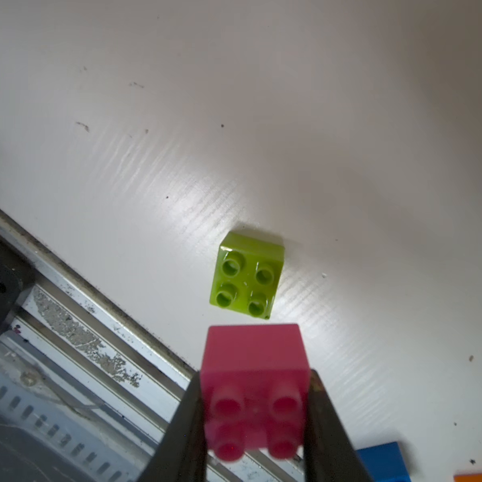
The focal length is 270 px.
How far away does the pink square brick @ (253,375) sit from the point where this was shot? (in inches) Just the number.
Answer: 3.0
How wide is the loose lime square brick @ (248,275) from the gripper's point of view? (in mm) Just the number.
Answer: 32
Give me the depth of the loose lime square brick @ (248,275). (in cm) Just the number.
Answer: 13.2
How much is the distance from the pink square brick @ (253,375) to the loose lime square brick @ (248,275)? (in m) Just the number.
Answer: 0.059
